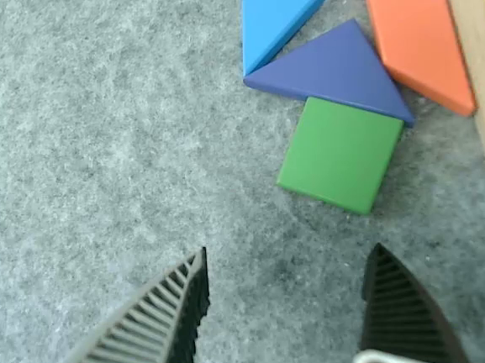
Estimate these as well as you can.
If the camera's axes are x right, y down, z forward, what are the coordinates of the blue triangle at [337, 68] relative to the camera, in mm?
[34, -42, 126]

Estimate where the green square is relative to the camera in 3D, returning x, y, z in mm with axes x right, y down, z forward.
[34, -15, 123]

